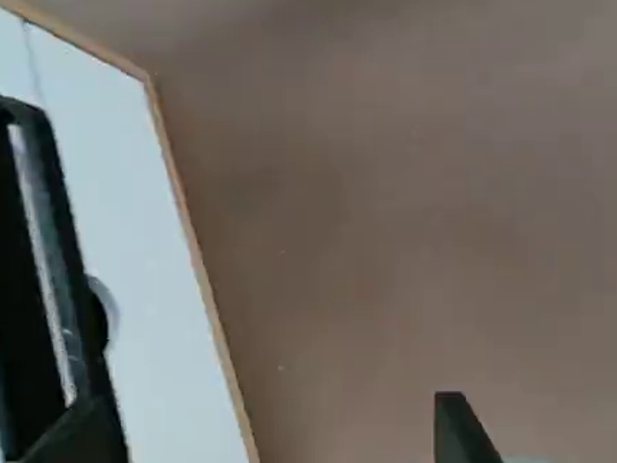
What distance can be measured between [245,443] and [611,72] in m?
0.290

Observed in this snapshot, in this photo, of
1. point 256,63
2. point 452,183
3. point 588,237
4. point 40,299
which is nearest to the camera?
point 40,299

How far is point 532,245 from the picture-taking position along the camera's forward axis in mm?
297

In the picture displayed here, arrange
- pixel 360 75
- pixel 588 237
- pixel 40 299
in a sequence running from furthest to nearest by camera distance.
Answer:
1. pixel 360 75
2. pixel 588 237
3. pixel 40 299

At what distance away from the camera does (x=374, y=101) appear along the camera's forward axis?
1.099ft

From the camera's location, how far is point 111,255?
0.285 metres

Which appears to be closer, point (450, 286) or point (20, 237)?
point (20, 237)

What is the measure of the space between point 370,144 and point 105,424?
23.5 centimetres

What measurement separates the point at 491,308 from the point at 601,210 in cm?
7.6

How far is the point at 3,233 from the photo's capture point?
0.217 metres

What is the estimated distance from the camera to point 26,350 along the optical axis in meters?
0.209

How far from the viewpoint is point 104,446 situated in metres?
0.139

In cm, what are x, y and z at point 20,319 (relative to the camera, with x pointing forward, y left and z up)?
(21.1, 10.9, -3.3)

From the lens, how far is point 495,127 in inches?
12.16

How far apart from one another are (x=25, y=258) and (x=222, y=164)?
168 mm

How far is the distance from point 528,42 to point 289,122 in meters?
0.148

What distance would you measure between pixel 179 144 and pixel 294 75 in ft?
0.307

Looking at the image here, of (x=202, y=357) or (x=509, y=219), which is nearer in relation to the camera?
(x=509, y=219)

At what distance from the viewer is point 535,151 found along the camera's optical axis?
0.300 metres

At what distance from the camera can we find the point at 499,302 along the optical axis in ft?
0.988

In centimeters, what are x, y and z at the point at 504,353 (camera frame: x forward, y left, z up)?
(29.8, -10.4, -6.4)

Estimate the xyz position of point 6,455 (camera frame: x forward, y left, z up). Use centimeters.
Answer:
(19.5, 10.5, -7.7)

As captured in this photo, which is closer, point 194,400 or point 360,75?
point 194,400
